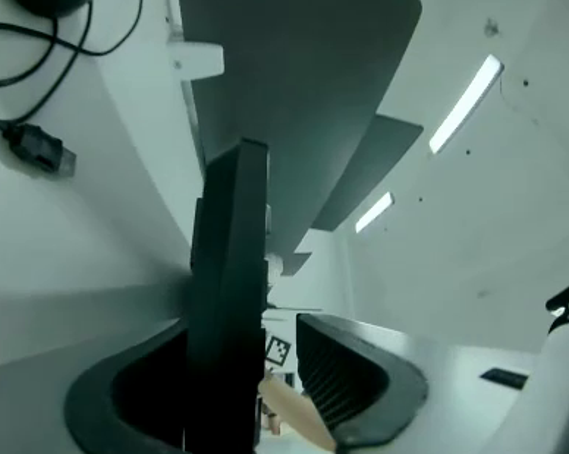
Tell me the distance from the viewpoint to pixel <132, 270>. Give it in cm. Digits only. 15.4
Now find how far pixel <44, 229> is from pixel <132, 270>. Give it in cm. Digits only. 9.6
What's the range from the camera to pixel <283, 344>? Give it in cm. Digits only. 44.9
